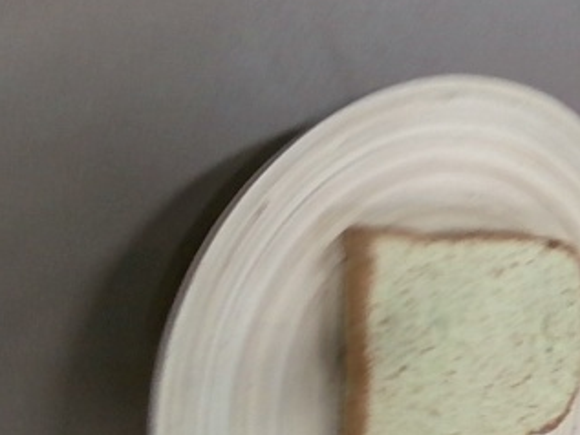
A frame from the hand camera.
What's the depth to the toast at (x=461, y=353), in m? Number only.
0.325

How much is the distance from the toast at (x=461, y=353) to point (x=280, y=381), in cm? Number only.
8.8

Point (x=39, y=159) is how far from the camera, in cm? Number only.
27.3

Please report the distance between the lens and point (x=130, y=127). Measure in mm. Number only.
288

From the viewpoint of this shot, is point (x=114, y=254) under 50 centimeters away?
yes

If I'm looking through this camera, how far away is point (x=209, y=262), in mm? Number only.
267

